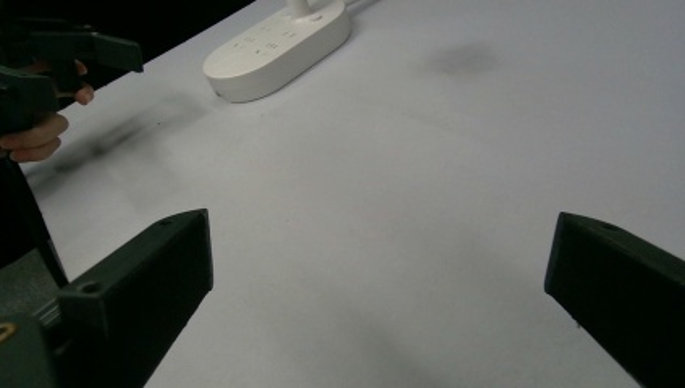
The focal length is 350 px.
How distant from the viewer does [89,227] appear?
291 millimetres

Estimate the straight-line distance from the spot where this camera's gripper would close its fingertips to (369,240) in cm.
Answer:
10.0

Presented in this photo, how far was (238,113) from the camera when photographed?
349 mm

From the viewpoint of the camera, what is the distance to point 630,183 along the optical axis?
0.617 feet

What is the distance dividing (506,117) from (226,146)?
0.756 feet

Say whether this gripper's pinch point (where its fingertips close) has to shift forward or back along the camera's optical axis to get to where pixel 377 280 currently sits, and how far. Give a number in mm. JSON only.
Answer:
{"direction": "forward", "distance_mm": 79}

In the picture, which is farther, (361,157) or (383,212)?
(361,157)

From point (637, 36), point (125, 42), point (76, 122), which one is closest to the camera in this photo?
point (637, 36)

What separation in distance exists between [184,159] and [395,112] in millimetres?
193

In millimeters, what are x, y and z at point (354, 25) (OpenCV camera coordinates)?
(15, -201, 417)

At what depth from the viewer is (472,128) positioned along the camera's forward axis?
9.80 inches

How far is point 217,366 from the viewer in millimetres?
182

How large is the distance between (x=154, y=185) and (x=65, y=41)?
137 mm

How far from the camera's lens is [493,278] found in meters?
0.17

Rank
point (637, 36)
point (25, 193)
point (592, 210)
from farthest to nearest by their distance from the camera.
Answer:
point (25, 193)
point (637, 36)
point (592, 210)

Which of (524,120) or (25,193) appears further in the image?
(25,193)

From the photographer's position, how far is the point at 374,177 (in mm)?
243

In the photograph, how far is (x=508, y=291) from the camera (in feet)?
0.55

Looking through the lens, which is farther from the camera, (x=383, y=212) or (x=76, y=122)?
(x=76, y=122)

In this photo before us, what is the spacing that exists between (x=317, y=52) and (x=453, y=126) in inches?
7.34

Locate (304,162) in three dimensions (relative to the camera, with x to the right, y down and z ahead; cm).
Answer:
(-2.9, -2.4, 27.3)

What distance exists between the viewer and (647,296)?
0.07m

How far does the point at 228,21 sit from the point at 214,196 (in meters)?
0.39

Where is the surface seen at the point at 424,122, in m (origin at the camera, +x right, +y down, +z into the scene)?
(0.063, -0.055, 0.267)

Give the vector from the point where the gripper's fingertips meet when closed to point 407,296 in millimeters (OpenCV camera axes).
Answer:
(25, 46, 68)

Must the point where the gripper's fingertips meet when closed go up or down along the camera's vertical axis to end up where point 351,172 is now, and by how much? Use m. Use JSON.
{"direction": "up", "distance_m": 0.022}

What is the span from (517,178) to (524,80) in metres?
0.10
